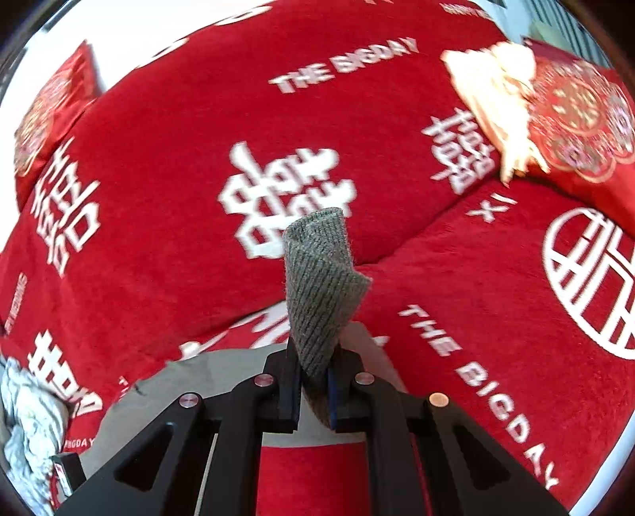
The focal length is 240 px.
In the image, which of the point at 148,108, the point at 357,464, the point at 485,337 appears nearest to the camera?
the point at 357,464

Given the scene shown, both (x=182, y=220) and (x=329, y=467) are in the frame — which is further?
(x=182, y=220)

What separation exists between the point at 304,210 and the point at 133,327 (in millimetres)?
373

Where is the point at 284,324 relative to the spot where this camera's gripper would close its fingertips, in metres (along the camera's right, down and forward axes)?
(-0.043, 0.046, 0.247)

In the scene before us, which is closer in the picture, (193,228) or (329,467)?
(329,467)

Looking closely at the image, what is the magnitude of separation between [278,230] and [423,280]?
23.0 centimetres

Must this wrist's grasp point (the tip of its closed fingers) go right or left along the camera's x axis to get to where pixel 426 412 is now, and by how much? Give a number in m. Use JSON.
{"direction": "right", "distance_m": 0.035}

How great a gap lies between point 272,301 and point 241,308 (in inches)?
2.17

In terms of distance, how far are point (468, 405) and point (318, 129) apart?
41.9cm

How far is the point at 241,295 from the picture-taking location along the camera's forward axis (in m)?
0.374

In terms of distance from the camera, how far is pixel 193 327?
381 millimetres

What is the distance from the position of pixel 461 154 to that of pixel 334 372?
0.462m

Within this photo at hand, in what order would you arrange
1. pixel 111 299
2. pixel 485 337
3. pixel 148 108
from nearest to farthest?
pixel 485 337
pixel 148 108
pixel 111 299

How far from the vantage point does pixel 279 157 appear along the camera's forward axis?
1.120ft

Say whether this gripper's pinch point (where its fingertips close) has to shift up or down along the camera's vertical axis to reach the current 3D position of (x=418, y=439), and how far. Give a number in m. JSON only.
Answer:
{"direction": "down", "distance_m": 0.019}

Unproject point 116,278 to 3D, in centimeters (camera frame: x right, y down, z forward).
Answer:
(-34.5, 1.3, 32.9)

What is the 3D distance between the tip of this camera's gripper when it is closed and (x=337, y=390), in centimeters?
5.6

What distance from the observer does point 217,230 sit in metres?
0.340

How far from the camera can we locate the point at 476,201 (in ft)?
1.270

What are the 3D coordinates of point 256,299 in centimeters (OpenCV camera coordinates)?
(-8.8, 4.5, 38.7)

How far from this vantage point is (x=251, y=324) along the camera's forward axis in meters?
0.413

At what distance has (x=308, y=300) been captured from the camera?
2.87 inches

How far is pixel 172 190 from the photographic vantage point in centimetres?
32.2

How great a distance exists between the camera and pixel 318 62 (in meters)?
0.309

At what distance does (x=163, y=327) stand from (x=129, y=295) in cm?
8.4

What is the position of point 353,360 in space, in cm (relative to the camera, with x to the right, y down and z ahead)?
(1.6, 3.4, 8.9)

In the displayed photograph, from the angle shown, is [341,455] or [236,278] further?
[236,278]
